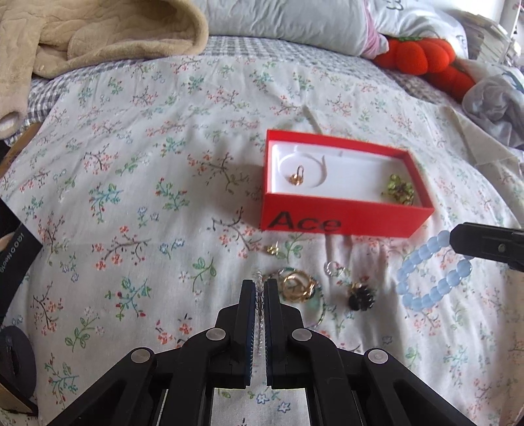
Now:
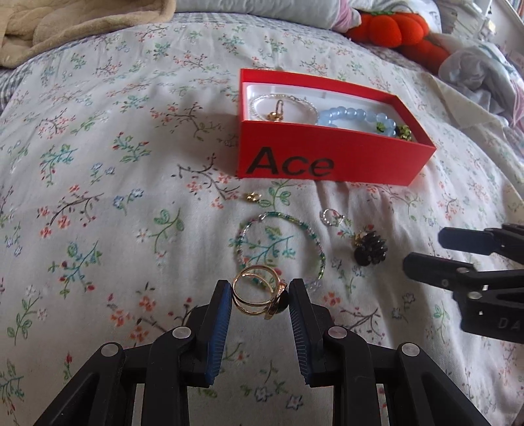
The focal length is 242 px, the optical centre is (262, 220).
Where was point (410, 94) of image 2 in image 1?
[430, 131]
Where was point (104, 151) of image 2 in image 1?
[148, 195]
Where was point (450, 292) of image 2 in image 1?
[427, 337]
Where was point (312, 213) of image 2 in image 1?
[317, 265]
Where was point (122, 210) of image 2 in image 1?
[167, 255]
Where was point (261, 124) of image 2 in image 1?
[281, 195]
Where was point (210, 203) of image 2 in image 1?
[237, 254]
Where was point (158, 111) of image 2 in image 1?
[194, 158]
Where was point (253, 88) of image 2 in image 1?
[278, 147]
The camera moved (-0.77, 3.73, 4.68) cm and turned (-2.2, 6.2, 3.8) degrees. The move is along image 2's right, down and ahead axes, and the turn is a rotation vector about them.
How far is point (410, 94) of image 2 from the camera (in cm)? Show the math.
Same point in image 1: (430, 131)
Lens distortion: too large to triangulate
Depth ~ 42.1 cm
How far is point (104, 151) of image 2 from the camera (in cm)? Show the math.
Same point in image 1: (148, 195)
Lens distortion: too large to triangulate
Depth ~ 18.0 cm
